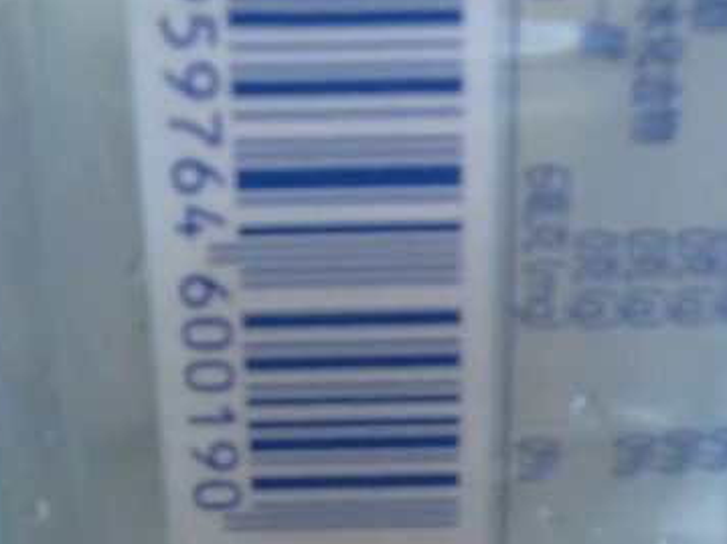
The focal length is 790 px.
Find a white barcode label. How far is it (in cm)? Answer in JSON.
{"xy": [359, 302], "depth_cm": 4.4}
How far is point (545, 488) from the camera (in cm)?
4.6
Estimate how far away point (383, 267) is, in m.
0.044
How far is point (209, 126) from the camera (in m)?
0.042
